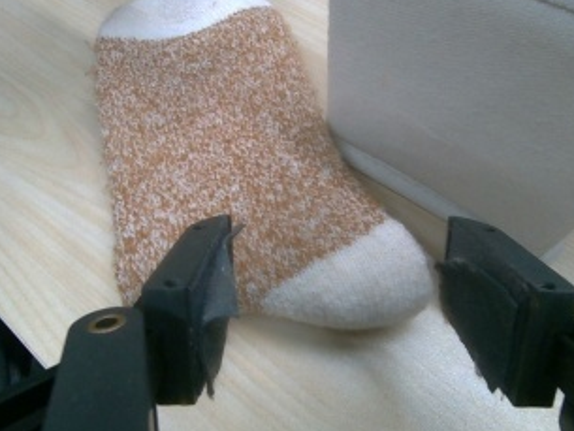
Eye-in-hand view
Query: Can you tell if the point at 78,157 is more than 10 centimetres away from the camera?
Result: yes
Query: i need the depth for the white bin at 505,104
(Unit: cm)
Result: 11.1 centimetres
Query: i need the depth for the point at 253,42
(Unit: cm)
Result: 18.1 centimetres
